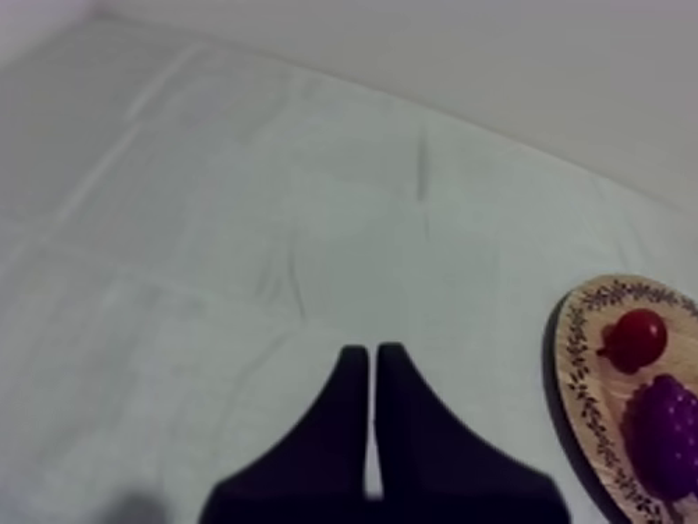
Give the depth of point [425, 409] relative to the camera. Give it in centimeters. Around 9.4 cm.
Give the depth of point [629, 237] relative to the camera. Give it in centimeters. Around 57.0 cm.
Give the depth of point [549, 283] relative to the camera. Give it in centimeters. Around 46.4 cm.
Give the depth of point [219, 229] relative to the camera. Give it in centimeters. Around 41.4 cm.
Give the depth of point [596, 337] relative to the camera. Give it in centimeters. Around 40.8 cm.
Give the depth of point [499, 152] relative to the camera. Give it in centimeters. Around 62.8 cm.
